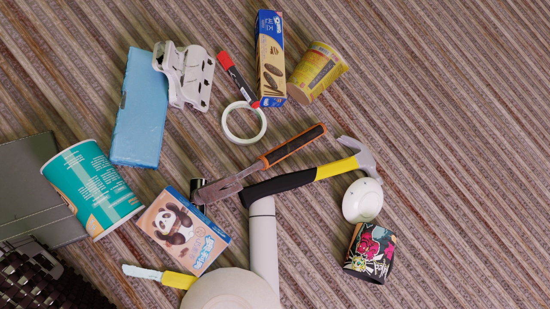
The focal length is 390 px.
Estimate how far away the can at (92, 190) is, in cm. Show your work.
Endpoints: (63, 150), (119, 226)
True size ≈ 16.0 cm
Apparent size = √((119 - 63)² + (226 - 150)²) = 94 px
Depth = focal length · true size / apparent size = 390 · 16.0 / 94 = 66.4 cm
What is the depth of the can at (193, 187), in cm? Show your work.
Endpoints: (203, 178), (202, 213)
True size ≈ 6.8 cm
Apparent size = √((203 - 202)² + (213 - 178)²) = 35 px
Depth = focal length · true size / apparent size = 390 · 6.8 / 35 = 75.8 cm
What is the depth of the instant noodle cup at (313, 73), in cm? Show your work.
Endpoints: (288, 93), (336, 50)
True size ≈ 13.8 cm
Apparent size = √((336 - 288)² + (93 - 50)²) = 64 px
Depth = focal length · true size / apparent size = 390 · 13.8 / 64 = 84.1 cm
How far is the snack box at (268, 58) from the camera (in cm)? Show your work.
Endpoints: (267, 9), (272, 107)
True size ≈ 21.2 cm
Apparent size = √((272 - 267)² + (107 - 9)²) = 98 px
Depth = focal length · true size / apparent size = 390 · 21.2 / 98 = 84.4 cm
